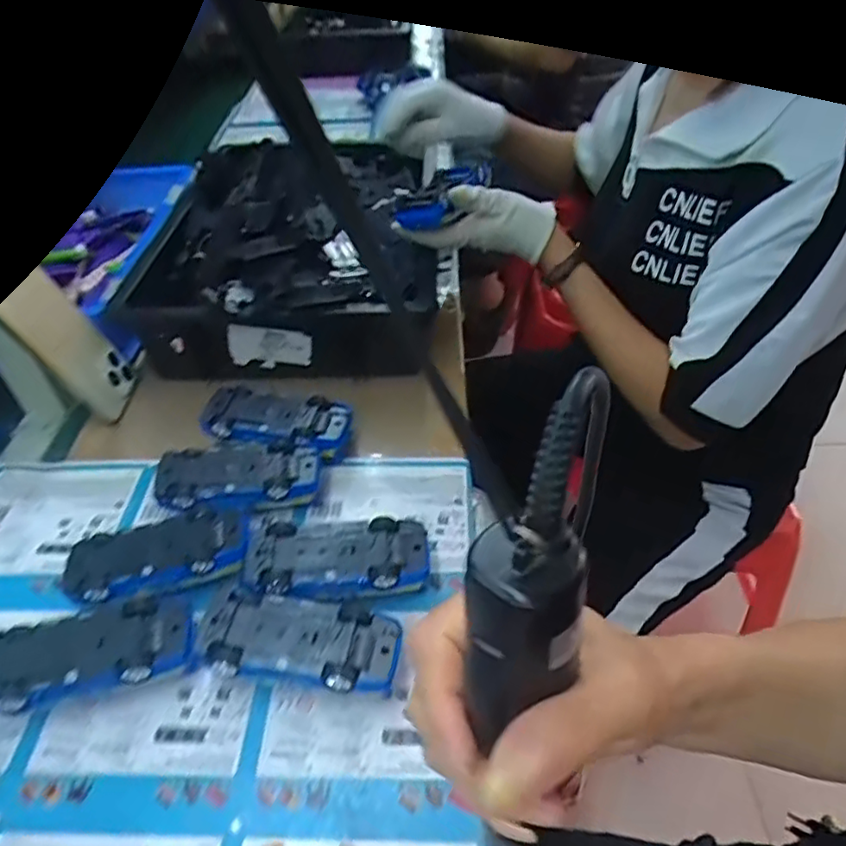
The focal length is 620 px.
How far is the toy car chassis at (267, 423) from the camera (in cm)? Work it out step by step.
Edges: (205, 405), (353, 434)
True size ~ 13.5 cm
Apparent size = sqrt((353 - 205)**2 + (434 - 405)**2) = 151 px
Distance = focal length * true size / apparent size = 620 * 13.5 / 151 = 55.4 cm
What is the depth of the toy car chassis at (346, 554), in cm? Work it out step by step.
Edges: (243, 563), (429, 555)
True size ~ 13.5 cm
Apparent size = sqrt((429 - 243)**2 + (563 - 555)**2) = 186 px
Distance = focal length * true size / apparent size = 620 * 13.5 / 186 = 45.0 cm
